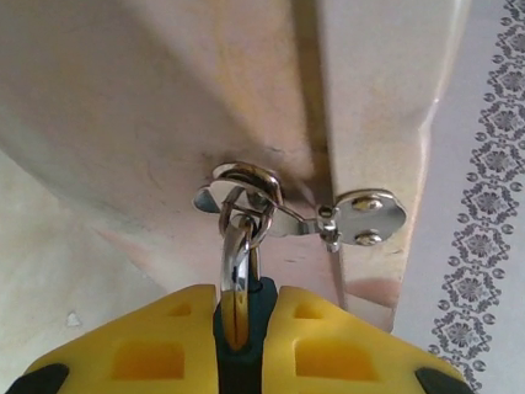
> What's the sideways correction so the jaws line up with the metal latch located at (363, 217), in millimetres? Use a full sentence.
Centering the tool tip on the metal latch calls for a sideways translation of 21 mm right.
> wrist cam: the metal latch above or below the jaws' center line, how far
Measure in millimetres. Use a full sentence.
From the hand camera's perspective, the metal latch is offset from the gripper centerline by 23 mm up.
